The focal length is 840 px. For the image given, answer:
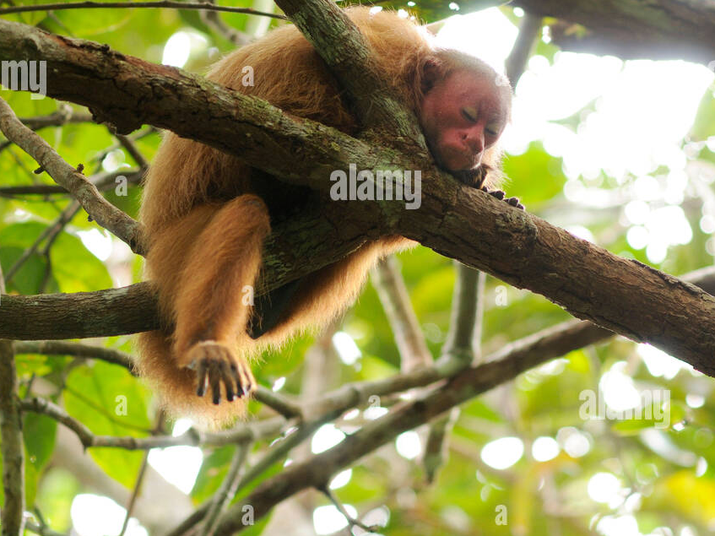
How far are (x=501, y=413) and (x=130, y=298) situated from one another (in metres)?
7.21

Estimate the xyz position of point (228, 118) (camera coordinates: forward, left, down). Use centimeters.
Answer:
(271, 42, -48)

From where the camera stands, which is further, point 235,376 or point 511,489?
point 511,489

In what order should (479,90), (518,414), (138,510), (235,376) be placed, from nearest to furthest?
(235,376)
(479,90)
(138,510)
(518,414)

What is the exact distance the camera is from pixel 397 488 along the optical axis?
1013 cm

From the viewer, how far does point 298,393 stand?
400 inches

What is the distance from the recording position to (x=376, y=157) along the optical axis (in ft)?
10.1

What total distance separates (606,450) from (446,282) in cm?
342

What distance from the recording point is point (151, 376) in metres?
3.94

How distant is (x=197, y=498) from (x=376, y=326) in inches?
93.4

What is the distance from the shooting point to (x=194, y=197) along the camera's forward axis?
368 cm

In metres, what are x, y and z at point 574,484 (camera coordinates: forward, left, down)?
(11.57, -2.95, 2.93)

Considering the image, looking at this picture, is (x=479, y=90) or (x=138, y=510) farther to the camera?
(x=138, y=510)

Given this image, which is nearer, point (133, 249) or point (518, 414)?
point (133, 249)

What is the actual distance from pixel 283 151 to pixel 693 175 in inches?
229

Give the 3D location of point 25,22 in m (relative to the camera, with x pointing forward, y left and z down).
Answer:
(4.85, 1.92, -1.42)

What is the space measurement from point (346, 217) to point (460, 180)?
550mm

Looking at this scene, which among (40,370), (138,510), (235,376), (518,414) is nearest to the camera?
(235,376)

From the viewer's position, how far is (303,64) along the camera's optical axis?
352cm

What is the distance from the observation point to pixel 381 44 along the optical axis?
3.88 m

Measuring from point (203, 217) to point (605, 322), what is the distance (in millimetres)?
1715

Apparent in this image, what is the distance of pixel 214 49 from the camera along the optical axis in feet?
28.7

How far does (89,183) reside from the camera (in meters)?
3.26
